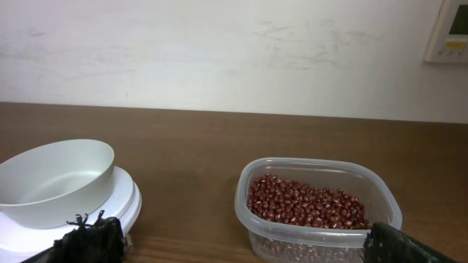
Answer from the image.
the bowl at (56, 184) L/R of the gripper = Left
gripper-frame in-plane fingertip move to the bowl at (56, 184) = 0.240 m to the left, then 0.110 m down
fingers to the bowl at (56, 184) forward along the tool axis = 0.189 m
